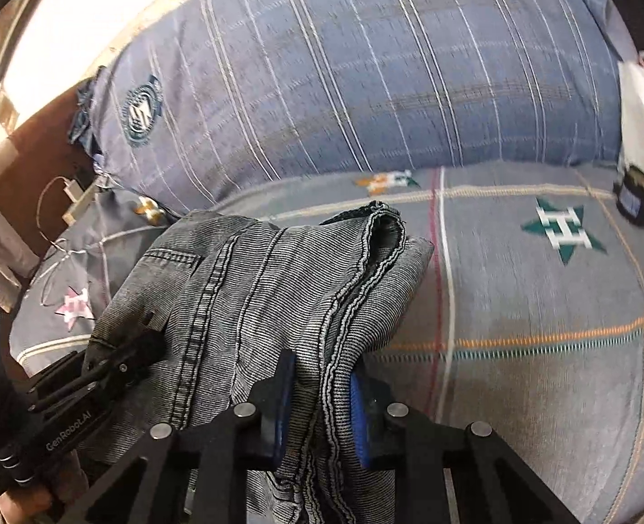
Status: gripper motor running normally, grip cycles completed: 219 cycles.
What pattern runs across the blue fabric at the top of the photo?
It has pale lines forming a striped, plaid-like pattern.
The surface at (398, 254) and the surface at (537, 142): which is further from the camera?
The surface at (537, 142).
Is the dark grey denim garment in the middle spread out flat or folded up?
It is folded up into a bundle.
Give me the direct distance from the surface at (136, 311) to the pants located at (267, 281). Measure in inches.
4.1 in.
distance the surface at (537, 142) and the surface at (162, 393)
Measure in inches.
20.1 in.
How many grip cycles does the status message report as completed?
It reports 219 cycles completed.
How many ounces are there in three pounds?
There are 48 ounces in three pounds.
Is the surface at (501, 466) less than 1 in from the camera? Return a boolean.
False
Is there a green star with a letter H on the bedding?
Yes, a green star with a white letter H is on the bedding.
